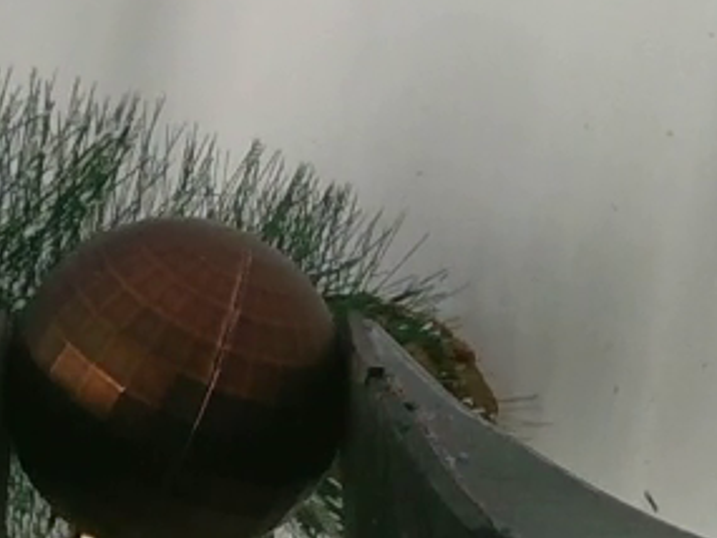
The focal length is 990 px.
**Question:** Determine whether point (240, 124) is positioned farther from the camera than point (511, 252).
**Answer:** Yes

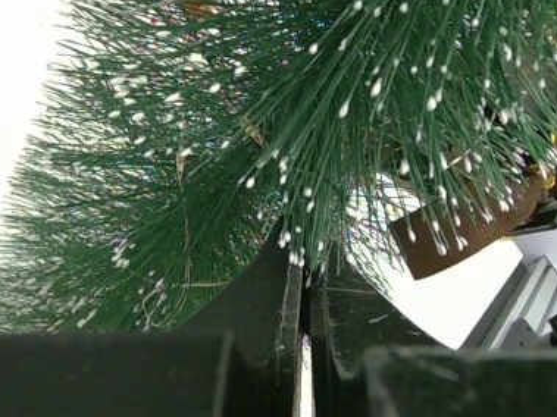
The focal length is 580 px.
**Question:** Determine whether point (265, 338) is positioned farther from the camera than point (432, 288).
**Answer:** No

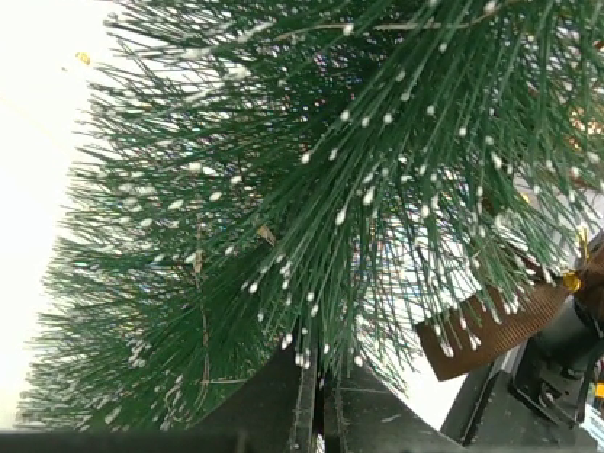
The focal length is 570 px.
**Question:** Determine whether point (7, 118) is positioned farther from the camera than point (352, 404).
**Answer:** Yes

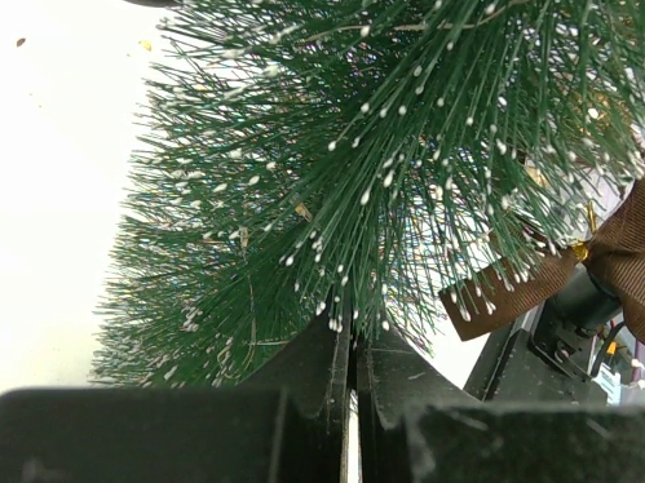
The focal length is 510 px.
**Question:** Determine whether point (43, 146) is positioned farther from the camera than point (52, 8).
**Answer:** No

